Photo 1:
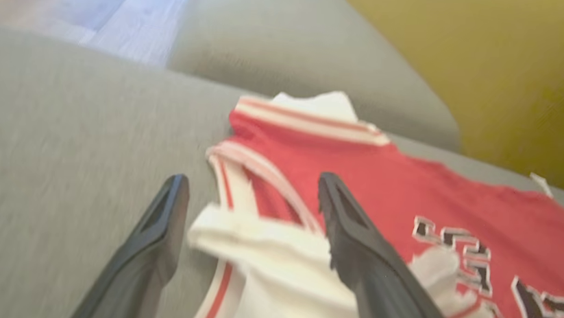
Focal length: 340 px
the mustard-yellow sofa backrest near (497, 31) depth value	28.2 inches
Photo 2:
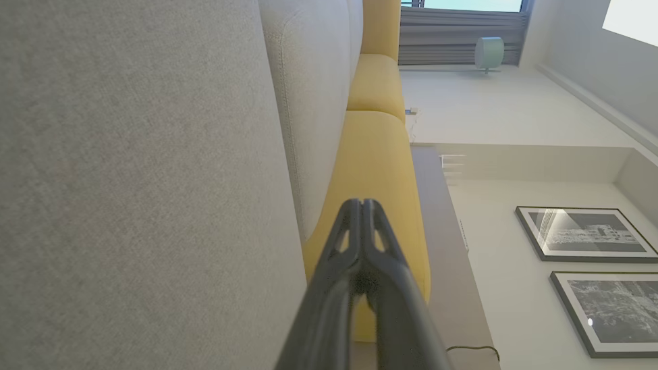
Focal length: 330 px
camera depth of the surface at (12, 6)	4.7 inches
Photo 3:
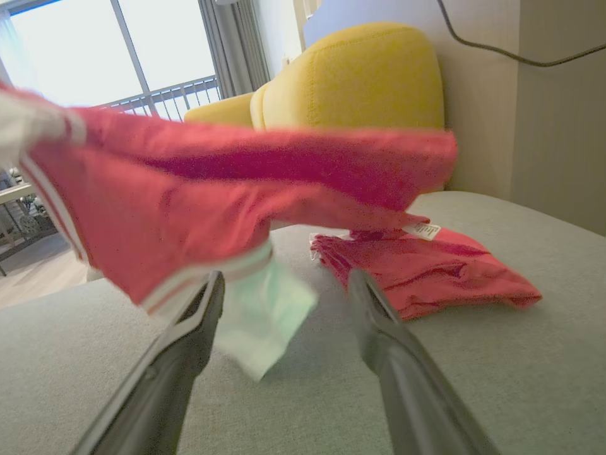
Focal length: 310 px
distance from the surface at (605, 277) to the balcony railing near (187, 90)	160.0 inches
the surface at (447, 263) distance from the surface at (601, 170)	22.2 inches
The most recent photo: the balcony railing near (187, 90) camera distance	143.6 inches
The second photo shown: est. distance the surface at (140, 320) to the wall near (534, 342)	57.5 inches
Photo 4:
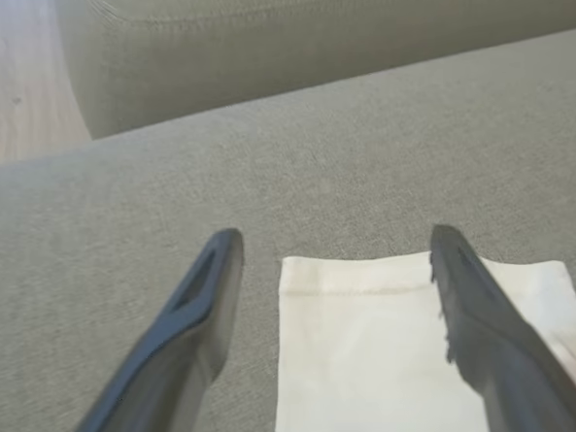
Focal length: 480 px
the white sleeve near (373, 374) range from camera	7.5 inches
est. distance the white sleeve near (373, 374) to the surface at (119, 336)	4.2 inches
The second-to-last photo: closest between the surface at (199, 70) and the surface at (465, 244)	the surface at (465, 244)
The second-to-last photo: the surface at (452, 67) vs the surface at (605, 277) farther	the surface at (452, 67)
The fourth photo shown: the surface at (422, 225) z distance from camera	9.1 inches
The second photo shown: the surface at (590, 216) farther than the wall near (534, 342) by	21.8 inches
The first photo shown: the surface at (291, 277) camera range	6.1 inches
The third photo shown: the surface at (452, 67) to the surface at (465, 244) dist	18.5 inches
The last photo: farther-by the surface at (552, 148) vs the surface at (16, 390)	2.5 inches
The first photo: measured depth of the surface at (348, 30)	31.2 inches
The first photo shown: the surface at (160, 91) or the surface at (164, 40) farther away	the surface at (164, 40)
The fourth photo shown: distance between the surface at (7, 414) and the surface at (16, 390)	0.3 inches
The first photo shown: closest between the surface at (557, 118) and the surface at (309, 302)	the surface at (309, 302)
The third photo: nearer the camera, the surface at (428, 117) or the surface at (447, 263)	the surface at (447, 263)
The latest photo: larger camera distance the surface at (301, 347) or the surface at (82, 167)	the surface at (82, 167)
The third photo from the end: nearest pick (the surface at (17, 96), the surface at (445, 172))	the surface at (17, 96)
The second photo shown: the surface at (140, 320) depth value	7.5 inches
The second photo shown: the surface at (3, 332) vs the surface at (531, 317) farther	the surface at (531, 317)
